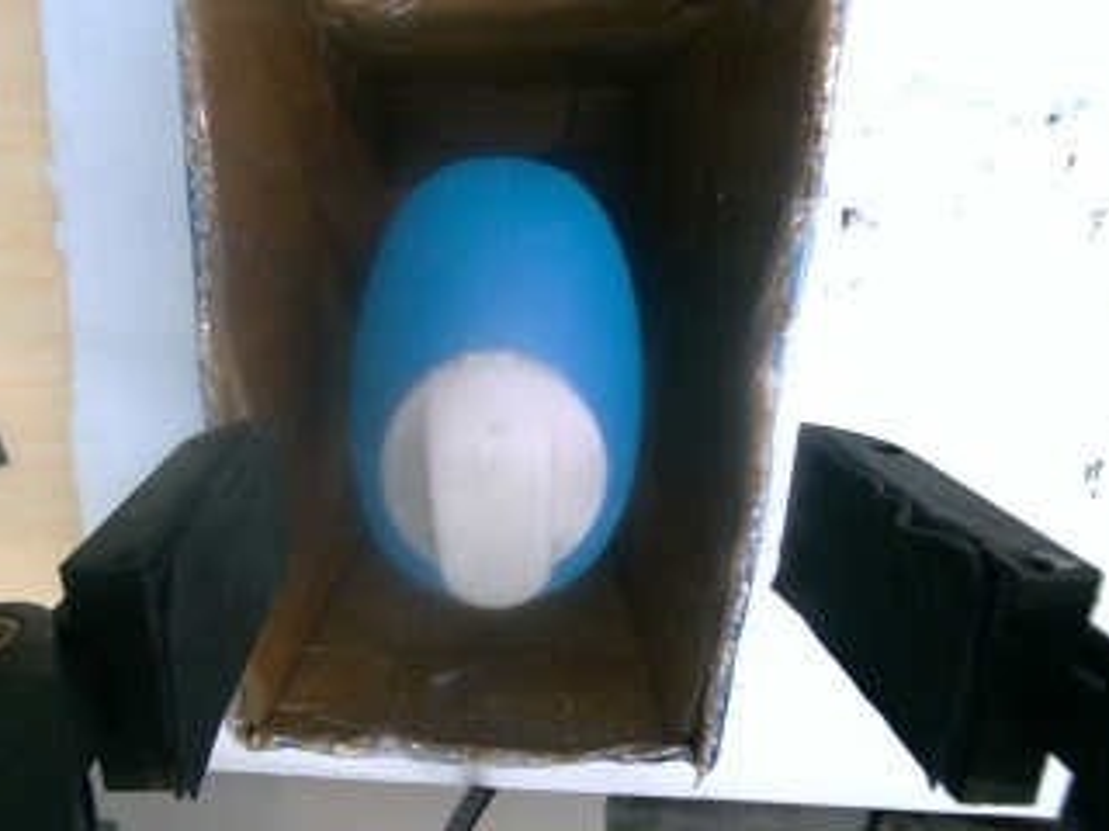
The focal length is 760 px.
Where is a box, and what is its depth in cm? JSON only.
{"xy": [303, 91], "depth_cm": 17.2}
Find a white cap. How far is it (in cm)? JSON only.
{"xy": [493, 448], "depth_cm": 10.8}
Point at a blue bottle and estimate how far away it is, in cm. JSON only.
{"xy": [497, 361], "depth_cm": 11.3}
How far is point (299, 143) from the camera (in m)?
0.170
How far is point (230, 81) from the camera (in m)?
0.134
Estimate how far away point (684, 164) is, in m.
0.187
